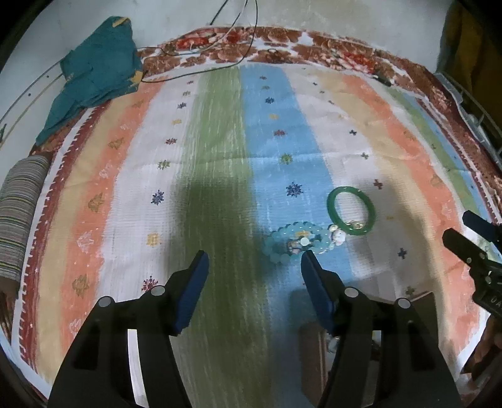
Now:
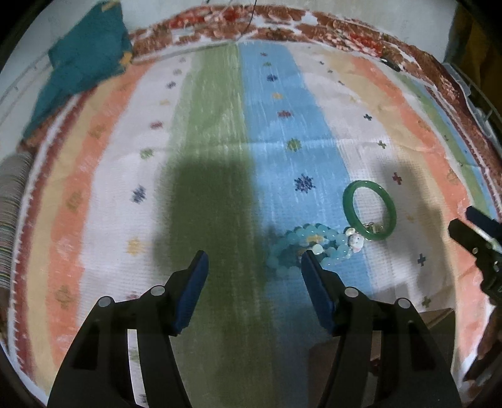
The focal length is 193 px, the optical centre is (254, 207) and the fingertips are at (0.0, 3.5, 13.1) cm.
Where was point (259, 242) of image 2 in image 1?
[257, 235]
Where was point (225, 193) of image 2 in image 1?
[229, 198]
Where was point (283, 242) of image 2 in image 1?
[276, 235]
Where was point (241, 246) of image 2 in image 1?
[241, 238]
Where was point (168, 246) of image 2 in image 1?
[182, 238]
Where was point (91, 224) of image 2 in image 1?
[113, 221]
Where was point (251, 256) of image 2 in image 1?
[250, 245]
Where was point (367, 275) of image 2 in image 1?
[349, 265]
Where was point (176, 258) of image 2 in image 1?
[189, 247]
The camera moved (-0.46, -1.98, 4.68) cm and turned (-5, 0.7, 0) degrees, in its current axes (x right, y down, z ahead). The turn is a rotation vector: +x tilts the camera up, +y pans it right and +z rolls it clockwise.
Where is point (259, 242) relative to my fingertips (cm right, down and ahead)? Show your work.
In image 1: (257, 235)
Lens distortion: small
Without the rotation = (257, 235) rotated by (5, -0.7, 0) degrees = (255, 218)
Parallax in y = 218 - 242 = -24 px
Pixels from centre = 218 - 207 = 11 px
Depth = (focal length * move down - pixels from centre * move ahead) / parallax = (193 * (-1.98) - 11 * 4.68) / (-24) = (-382.14 - 51.48) / (-24) = -433.62 / (-24) = 18.1 cm
Right of the camera = (x - centre x) * depth / focal length = (259 - 254) * 18.1 / 193 = 0.5 cm
Down from the camera = (y - centre y) * depth / focal length = (242 - 207) * 18.1 / 193 = 3.3 cm
From the fingertips = (right, down, depth) - fingertips = (0.5, 3.3, 18.1) - (0.0, 3.5, 13.1) = (0.5, -0.2, 5.0) cm
Would closing now pinch that exact spot? no
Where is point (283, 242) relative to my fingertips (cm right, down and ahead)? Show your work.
In image 1: (276, 235)
Lens distortion: small
Without the rotation = (276, 235) rotated by (5, -0.7, 0) degrees = (273, 218)
Parallax in y = 218 - 242 = -24 px
Pixels from centre = 218 - 207 = 11 px
Depth = (focal length * move down - pixels from centre * move ahead) / parallax = (193 * (-1.98) - 11 * 4.68) / (-24) = (-382.14 - 51.48) / (-24) = -433.62 / (-24) = 18.1 cm
Right of the camera = (x - centre x) * depth / focal length = (283 - 254) * 18.1 / 193 = 2.7 cm
Down from the camera = (y - centre y) * depth / focal length = (242 - 207) * 18.1 / 193 = 3.3 cm
From the fingertips = (right, down, depth) - fingertips = (2.7, 3.3, 18.1) - (0.0, 3.5, 13.1) = (2.7, -0.2, 5.0) cm
Would closing now pinch that exact spot? no
